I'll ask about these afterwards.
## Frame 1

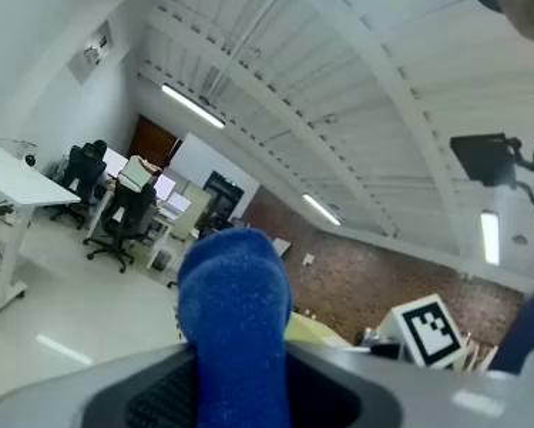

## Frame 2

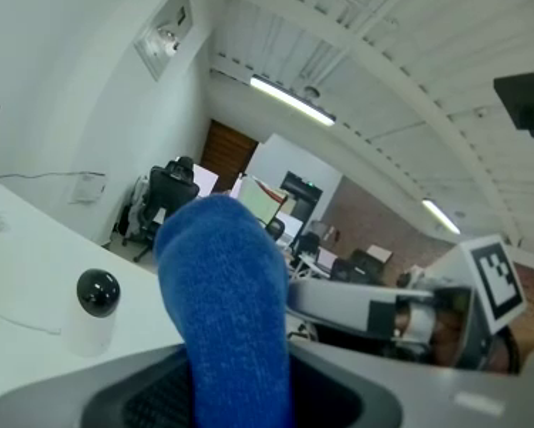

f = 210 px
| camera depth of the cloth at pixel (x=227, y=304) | 7cm. |
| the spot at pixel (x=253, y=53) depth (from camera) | 260cm. |
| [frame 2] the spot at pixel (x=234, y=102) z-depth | 344cm. |
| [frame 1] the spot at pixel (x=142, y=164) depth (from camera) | 192cm. |
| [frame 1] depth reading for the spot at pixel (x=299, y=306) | 490cm. |
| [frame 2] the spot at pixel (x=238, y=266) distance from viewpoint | 8cm. |
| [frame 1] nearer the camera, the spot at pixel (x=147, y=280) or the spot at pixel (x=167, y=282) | The spot at pixel (x=147, y=280). |
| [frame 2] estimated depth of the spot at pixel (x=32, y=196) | 63cm. |
